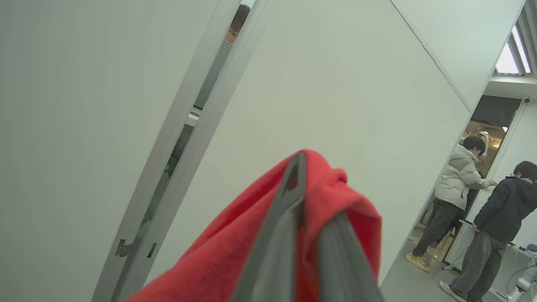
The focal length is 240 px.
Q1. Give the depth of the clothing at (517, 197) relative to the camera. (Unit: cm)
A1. Around 200.4cm.

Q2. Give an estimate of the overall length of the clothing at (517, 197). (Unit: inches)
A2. Around 23.0in.

